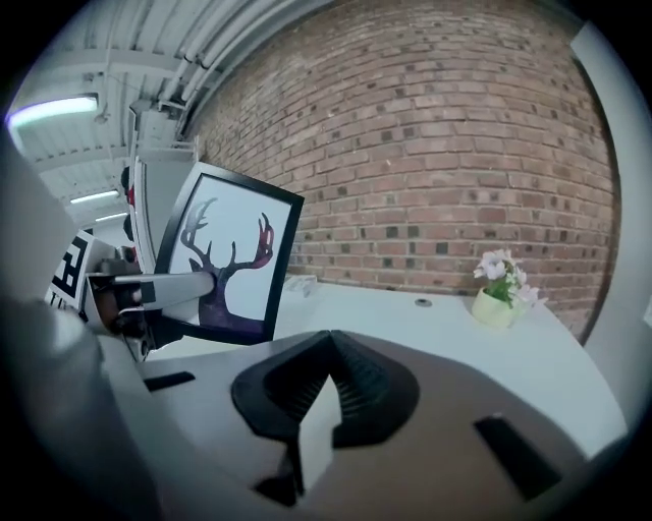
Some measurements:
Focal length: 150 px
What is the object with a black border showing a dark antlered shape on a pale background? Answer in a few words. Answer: A framed deer picture
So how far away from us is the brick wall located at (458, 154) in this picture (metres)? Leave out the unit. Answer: 0.362
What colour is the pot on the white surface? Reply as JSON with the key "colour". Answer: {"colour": "pale yellow-green"}
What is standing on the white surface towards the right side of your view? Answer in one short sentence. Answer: It is a small potted plant with pale flowers.
